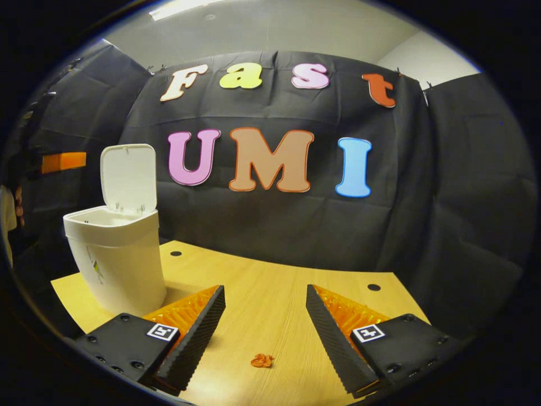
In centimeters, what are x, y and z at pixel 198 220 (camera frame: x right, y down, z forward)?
(-33.8, 8.8, 81.5)

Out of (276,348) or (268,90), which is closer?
(276,348)

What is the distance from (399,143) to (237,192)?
2.735 ft

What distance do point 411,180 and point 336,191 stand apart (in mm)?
424

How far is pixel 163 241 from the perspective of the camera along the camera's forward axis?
82.4 centimetres

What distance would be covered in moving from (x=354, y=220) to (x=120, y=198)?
85.2cm

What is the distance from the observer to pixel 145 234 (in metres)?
0.289

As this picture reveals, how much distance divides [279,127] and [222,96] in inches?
14.43

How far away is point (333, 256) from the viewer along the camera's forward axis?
76.2 cm

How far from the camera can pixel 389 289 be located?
1.599 feet

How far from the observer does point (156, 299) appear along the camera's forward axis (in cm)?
30.3

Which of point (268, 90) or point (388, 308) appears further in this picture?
point (268, 90)

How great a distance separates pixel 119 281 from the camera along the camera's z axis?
21.1 centimetres

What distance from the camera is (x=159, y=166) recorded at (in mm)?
781

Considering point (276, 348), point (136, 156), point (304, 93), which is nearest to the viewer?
point (276, 348)

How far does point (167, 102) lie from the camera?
28.69 inches

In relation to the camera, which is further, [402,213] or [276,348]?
[402,213]

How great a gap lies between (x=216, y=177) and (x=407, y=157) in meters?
0.929

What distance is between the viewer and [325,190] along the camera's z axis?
0.755 meters

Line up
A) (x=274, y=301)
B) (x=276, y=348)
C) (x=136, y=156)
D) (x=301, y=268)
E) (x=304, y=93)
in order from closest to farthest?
(x=276, y=348) < (x=136, y=156) < (x=274, y=301) < (x=301, y=268) < (x=304, y=93)

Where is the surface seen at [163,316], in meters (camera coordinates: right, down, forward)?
(-0.065, 0.076, 0.077)

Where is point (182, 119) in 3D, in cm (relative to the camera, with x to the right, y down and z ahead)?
(-42.8, -49.1, 76.7)

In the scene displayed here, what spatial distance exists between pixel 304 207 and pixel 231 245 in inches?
14.97
